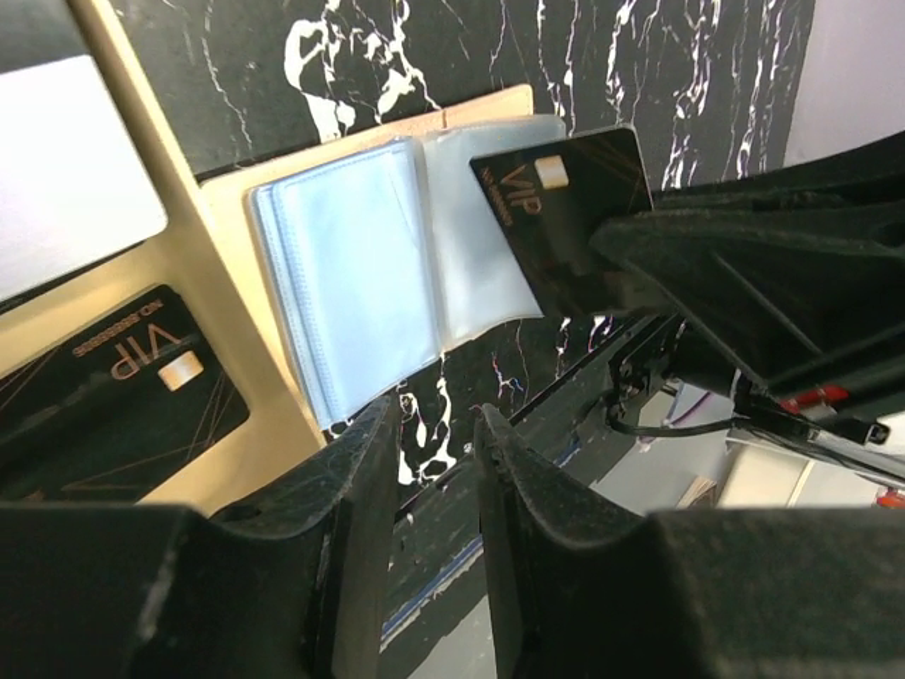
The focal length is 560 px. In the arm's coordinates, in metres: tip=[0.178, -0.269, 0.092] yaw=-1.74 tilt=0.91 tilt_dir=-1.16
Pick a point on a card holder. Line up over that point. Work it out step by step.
Card holder: pixel (390, 262)
Going straight down, the gripper lands at: (294, 342)
Error right in the picture ≈ 0.042 m
Error up in the picture ≈ 0.020 m
Picture right, in the arm's axes = (cos(yaw), sin(yaw)) = (cos(-1.74), sin(-1.74)) = (-0.168, -0.986)
Picture up, in the arm's axes = (-sin(yaw), cos(yaw)) = (0.986, -0.168)
Move = error right × picture right + error up × picture up = 0.042 × (-0.168, -0.986) + 0.020 × (0.986, -0.168) = (0.013, -0.045) m
New position = tip + move = (0.178, -0.269) + (0.013, -0.045) = (0.191, -0.314) m
Distance to move = √(0.013² + (-0.045)²) = 0.047 m
Lined up before the move (within 0.02 m)? 0.047 ≥ 0.02, so no
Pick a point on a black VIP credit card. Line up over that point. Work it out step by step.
Black VIP credit card: pixel (108, 413)
Going straight down, the gripper lands at: (294, 342)
Error right in the picture ≈ -0.060 m
Error up in the picture ≈ -0.003 m
Picture right, in the arm's axes = (cos(yaw), sin(yaw)) = (cos(-1.74), sin(-1.74)) = (-0.168, -0.986)
Picture up, in the arm's axes = (-sin(yaw), cos(yaw)) = (0.986, -0.168)
Move = error right × picture right + error up × picture up = -0.060 × (-0.168, -0.986) + (-0.003) × (0.986, -0.168) = (0.007, 0.060) m
New position = tip + move = (0.178, -0.269) + (0.007, 0.060) = (0.185, -0.209) m
Distance to move = √(0.007² + 0.060²) = 0.060 m
Lined up before the move (within 0.02 m)? 0.060 ≥ 0.02, so no
